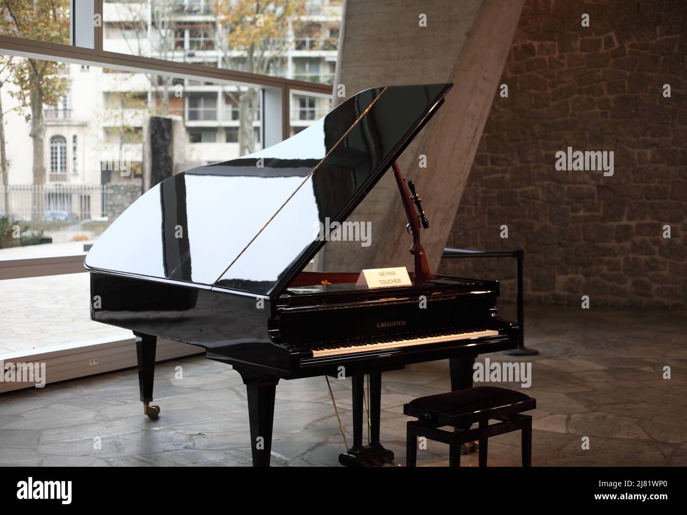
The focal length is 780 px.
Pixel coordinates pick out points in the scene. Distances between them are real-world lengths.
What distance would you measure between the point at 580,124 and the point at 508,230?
1507 mm

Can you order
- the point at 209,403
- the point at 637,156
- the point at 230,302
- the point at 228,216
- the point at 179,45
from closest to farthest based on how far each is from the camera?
the point at 230,302
the point at 228,216
the point at 209,403
the point at 179,45
the point at 637,156

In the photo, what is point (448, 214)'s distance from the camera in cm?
581

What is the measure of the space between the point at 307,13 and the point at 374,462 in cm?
561

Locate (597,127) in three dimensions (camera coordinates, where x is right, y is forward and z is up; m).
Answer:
(2.97, 9.14, 1.52)

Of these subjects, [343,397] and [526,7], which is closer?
[343,397]

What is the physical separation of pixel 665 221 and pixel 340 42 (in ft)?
16.4

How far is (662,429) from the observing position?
4.40 meters

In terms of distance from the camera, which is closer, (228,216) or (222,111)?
(228,216)

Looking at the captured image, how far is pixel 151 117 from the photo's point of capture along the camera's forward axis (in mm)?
8090

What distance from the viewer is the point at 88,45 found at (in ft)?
18.6

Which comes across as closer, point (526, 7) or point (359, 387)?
point (359, 387)

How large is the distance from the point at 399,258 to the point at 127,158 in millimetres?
2801

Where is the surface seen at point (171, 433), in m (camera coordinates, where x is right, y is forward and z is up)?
(-0.96, 4.35, -0.98)

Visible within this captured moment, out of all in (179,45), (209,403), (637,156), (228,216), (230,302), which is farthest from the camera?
(637,156)

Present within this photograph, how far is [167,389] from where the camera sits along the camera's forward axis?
17.8 ft

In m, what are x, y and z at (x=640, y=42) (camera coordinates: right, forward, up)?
(3.38, 8.87, 2.44)

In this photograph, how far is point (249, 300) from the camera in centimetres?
299

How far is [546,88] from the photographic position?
936cm

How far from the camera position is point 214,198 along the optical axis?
3.93 m

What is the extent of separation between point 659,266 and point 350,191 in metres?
6.90

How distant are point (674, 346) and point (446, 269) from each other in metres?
3.37
